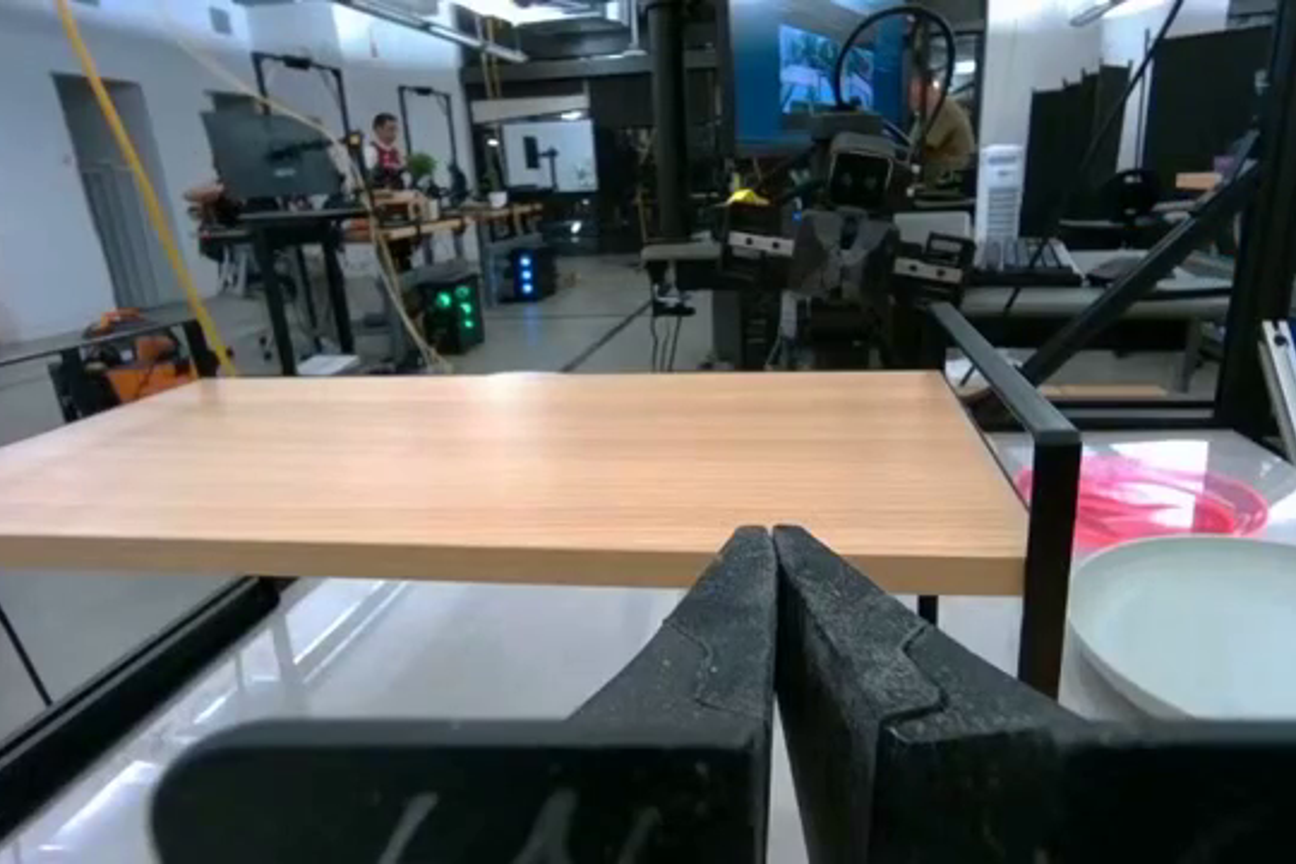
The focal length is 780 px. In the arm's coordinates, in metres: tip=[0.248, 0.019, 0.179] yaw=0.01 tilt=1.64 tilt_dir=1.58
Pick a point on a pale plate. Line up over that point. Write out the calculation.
Pale plate: at (1227, 625)
Spot straight below the gripper: (781, 830)
Error right in the image ≈ 0.261 m
Error up in the image ≈ 0.270 m
Image right, in the arm's axes = (cos(yaw), sin(yaw)) = (cos(0.01), sin(0.01)) = (1.000, 0.010)
Image up, in the arm's axes = (-sin(yaw), cos(yaw)) = (-0.010, 1.000)
Move = error right × image right + error up × image up = 0.261 × (1.000, 0.010) + 0.270 × (-0.010, 1.000) = (0.258, 0.273) m
Target = tip + move = (0.248, 0.019) + (0.258, 0.273) = (0.506, 0.292) m
Length of the move = √(0.258² + 0.273²) = 0.376 m
Already lined up (within 0.02 m)? 0.376 ≥ 0.02, so no
